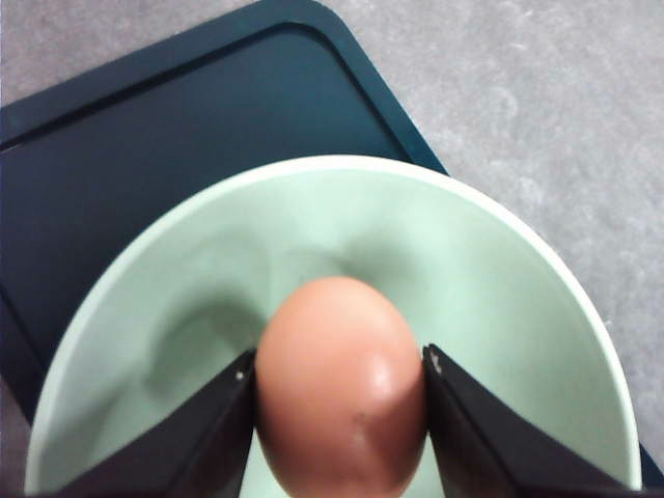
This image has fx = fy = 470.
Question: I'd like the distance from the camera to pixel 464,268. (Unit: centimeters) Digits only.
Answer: 14

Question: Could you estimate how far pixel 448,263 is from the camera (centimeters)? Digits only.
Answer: 14

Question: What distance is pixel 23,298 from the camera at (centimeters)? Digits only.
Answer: 15

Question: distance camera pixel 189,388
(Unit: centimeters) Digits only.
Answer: 14

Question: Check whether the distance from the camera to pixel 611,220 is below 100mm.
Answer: no

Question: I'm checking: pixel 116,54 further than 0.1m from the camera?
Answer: yes

